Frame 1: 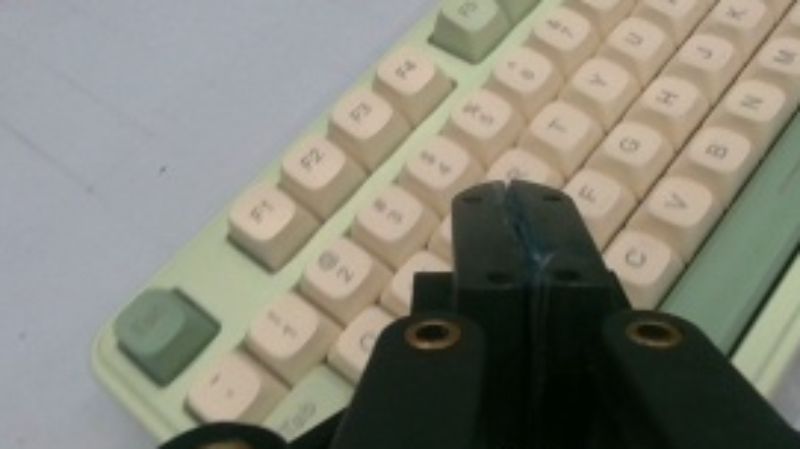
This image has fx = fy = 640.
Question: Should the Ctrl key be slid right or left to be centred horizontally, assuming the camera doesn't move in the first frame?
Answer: right

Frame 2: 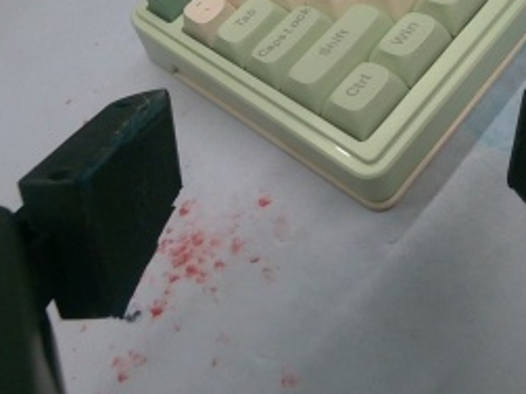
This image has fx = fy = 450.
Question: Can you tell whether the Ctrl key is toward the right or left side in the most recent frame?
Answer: right

